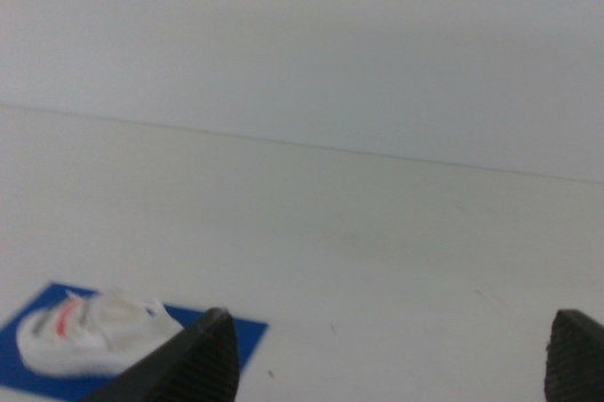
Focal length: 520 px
how far left-right is the white chunky shoe at (87,337) relative to the hand
Options: right: 19 centimetres | left: 19 centimetres
left: 19 centimetres
Quick check: fingertips to the white chunky shoe at (87,337), along the approach axis, how far?
Options: 34 centimetres | 19 centimetres
19 centimetres
